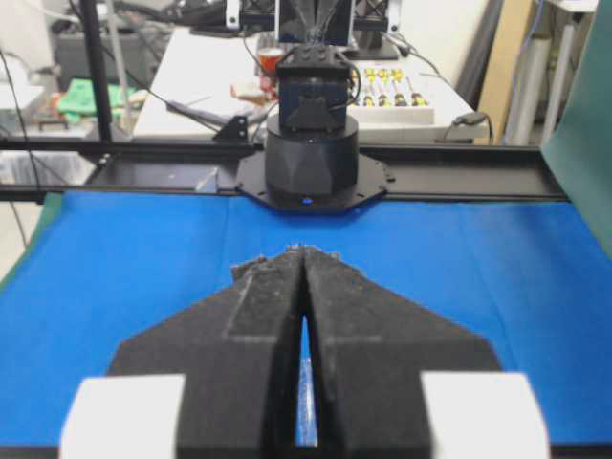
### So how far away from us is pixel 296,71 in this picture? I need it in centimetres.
69.3 centimetres

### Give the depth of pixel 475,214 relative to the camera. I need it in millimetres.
736 millimetres

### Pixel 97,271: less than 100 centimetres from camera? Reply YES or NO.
YES

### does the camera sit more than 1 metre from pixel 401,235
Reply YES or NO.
NO

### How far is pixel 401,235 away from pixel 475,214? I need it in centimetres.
10.8 centimetres

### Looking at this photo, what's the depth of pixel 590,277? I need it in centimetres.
62.6 centimetres

